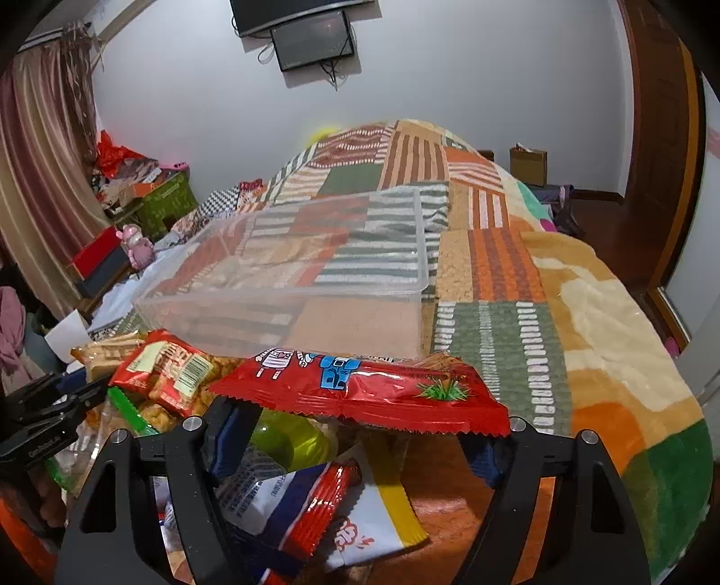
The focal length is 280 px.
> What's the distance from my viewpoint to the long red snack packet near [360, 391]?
Roughly 8.0cm.
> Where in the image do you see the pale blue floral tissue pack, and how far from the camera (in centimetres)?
Not visible.
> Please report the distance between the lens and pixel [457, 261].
Roughly 26.7cm.
